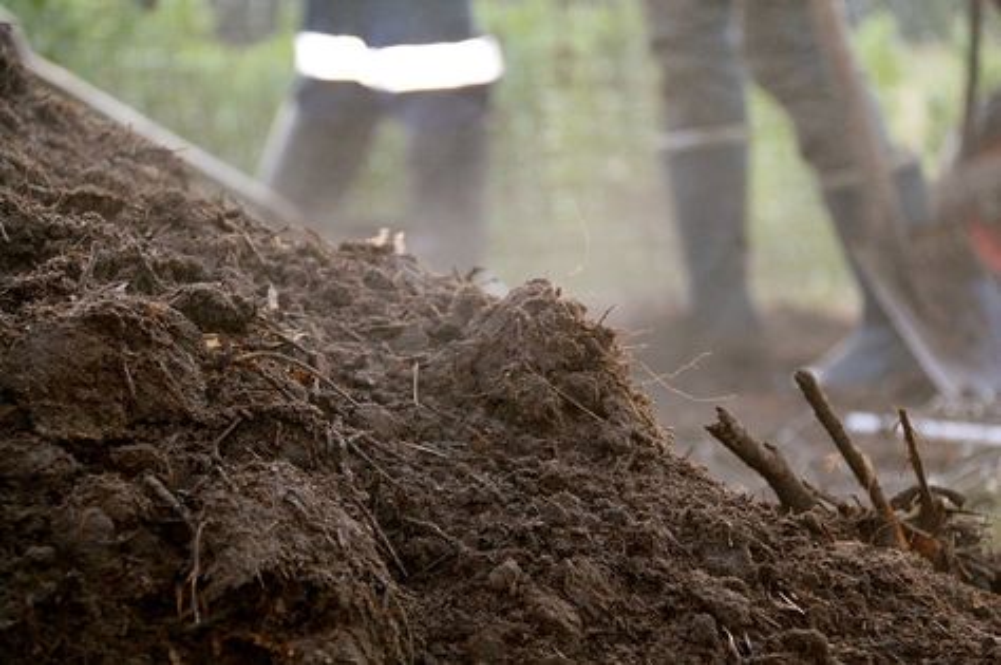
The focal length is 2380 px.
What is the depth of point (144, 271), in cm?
222.5
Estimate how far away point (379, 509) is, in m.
2.155
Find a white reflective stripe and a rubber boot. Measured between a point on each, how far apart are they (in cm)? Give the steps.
White reflective stripe: pixel (400, 62), depth: about 404.5 cm
Rubber boot: pixel (873, 328), depth: about 416.2 cm
Gap across the image: about 93.7 cm
Depth gap = 416.2 - 404.5 = 11.7 cm
Straight-line distance = sqrt(gap across the image^2 + depth gap^2) = sqrt(93.7^2 + 11.7^2) = 94.4 cm
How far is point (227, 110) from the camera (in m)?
5.008
